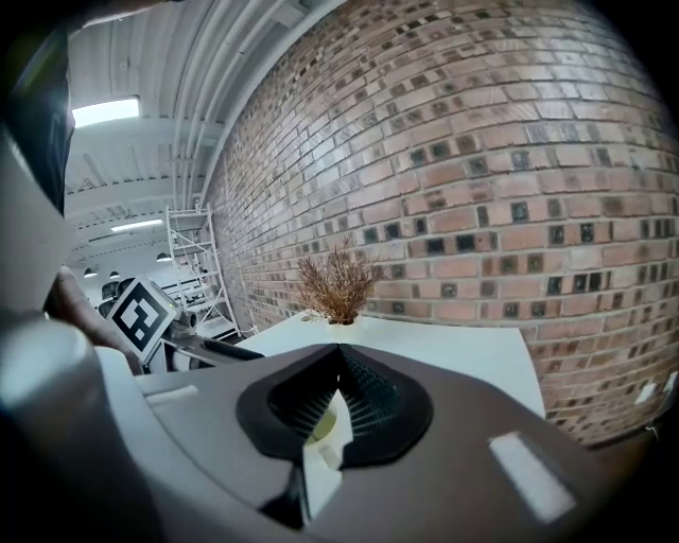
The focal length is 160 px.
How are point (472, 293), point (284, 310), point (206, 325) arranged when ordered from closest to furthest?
point (472, 293), point (284, 310), point (206, 325)

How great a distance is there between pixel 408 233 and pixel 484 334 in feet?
1.106

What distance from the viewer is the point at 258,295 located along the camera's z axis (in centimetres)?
121.8

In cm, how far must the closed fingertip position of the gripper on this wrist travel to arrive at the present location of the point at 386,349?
33.4

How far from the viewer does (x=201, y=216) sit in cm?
187.0

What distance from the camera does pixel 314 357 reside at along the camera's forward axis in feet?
0.285

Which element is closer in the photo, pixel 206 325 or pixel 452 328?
pixel 452 328

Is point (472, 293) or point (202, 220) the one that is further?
point (202, 220)

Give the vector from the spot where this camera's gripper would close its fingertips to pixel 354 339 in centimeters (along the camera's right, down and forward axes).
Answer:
(4.4, 13.0, 28.0)

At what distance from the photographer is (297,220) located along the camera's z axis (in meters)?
0.705

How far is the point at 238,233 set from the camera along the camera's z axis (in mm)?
1250

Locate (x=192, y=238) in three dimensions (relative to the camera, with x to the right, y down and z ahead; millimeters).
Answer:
(-2432, -491, 2071)

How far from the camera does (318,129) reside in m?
0.519

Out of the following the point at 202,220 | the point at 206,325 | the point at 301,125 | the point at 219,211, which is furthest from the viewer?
the point at 206,325

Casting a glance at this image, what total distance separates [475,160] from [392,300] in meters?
0.456

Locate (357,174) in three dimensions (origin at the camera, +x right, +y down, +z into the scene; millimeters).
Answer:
(54, -303, 477)

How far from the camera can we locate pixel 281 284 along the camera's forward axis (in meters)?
0.923

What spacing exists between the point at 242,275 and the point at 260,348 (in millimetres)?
1138

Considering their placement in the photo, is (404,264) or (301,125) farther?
(301,125)

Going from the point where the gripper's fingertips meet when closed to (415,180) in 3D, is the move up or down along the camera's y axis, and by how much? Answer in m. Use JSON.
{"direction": "up", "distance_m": 0.286}

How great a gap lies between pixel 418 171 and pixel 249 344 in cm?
77.1

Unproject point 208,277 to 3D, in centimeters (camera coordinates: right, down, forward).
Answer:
(-256.5, 18.4, 261.1)

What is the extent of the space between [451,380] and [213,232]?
2750mm

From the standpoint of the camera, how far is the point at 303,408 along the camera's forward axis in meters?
0.070

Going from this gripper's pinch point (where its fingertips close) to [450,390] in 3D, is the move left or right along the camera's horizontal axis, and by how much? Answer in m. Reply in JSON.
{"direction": "right", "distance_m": 0.054}

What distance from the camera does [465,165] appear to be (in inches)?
11.45

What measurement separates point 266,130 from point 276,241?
26.74 inches
